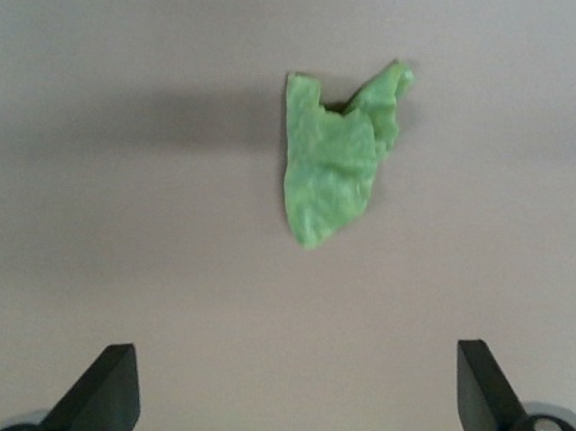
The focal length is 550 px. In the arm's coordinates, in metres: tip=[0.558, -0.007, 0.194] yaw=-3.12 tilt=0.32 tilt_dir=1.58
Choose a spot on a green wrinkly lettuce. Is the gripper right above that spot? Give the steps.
Green wrinkly lettuce: at (336, 163)
Going straight down, the gripper lands at: (314, 123)
Error right in the image ≈ 0.013 m
Error up in the image ≈ -0.027 m
Image right, in the arm's axes = (cos(yaw), sin(yaw)) = (cos(-3.12), sin(-3.12)) = (-1.000, -0.022)
Image up, in the arm's axes = (-sin(yaw), cos(yaw)) = (0.022, -1.000)
Move = error right × image right + error up × image up = 0.013 × (-1.000, -0.022) + (-0.027) × (0.022, -1.000) = (-0.014, 0.027) m
Goal = tip + move = (0.558, -0.007) + (-0.014, 0.027) = (0.544, 0.020) m
Length of the move = √((-0.014)² + 0.027²) = 0.030 m
Lined up (within 0.02 m)? 0.030 ≥ 0.02, so no
